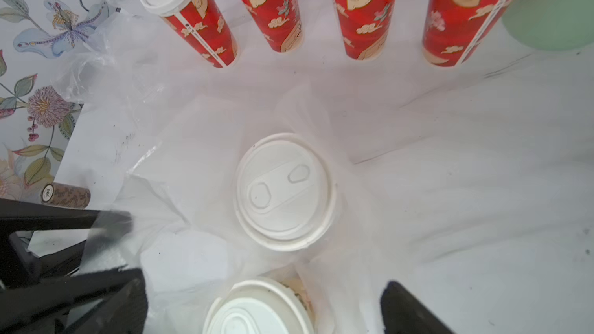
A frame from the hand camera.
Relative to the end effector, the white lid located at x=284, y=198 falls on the right.
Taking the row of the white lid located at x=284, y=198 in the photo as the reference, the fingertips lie below it.
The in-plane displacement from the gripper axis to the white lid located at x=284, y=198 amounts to 0.02 m to the right and 0.03 m down.
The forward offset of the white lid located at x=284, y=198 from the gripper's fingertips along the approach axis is 0.10 m.
